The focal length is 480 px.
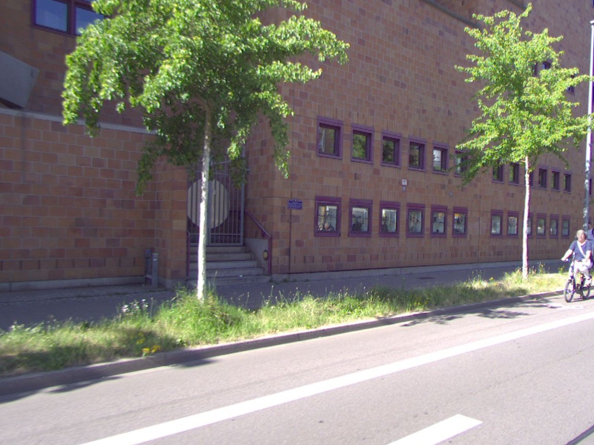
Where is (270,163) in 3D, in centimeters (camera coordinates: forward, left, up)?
(1172, 63, 140)

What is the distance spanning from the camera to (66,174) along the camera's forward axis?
9761mm

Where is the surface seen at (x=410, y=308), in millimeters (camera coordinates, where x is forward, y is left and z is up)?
(8818, -2136, -1553)

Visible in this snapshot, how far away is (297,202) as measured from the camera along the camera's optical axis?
11943 mm

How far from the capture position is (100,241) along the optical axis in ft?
33.3

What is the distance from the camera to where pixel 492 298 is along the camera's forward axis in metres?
10.3

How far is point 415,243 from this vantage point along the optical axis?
1469 cm

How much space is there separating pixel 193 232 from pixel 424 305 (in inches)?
224

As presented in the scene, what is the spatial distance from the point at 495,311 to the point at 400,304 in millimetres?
1906

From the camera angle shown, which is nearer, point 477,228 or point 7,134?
point 7,134

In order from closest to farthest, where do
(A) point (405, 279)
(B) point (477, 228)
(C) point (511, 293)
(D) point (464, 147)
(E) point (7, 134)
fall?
(E) point (7, 134), (C) point (511, 293), (A) point (405, 279), (D) point (464, 147), (B) point (477, 228)

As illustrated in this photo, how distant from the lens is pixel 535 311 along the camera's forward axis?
913 centimetres

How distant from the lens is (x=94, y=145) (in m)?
10.1

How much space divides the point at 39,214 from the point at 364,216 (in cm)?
805

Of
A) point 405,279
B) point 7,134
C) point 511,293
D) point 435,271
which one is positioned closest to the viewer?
point 7,134

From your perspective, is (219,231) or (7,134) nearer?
(7,134)

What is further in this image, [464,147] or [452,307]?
[464,147]

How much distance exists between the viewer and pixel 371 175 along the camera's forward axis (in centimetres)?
1348

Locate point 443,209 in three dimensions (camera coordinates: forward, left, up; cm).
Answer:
(1544, -483, 42)

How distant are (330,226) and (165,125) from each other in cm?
645

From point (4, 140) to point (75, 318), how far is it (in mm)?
4096

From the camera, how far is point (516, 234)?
18.2 metres

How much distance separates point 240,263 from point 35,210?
4418 millimetres
